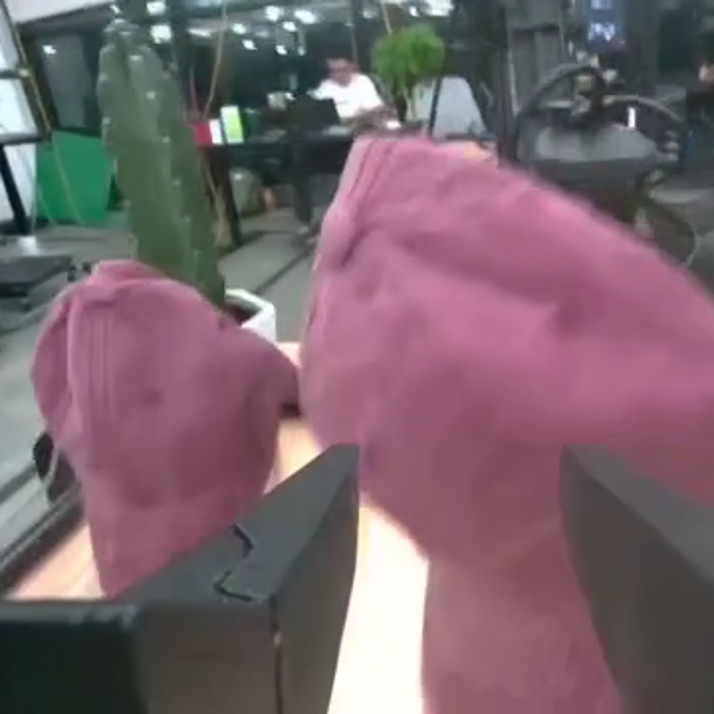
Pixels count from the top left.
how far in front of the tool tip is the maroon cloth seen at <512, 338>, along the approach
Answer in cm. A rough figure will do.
6 centimetres
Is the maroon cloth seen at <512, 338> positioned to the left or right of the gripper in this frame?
right
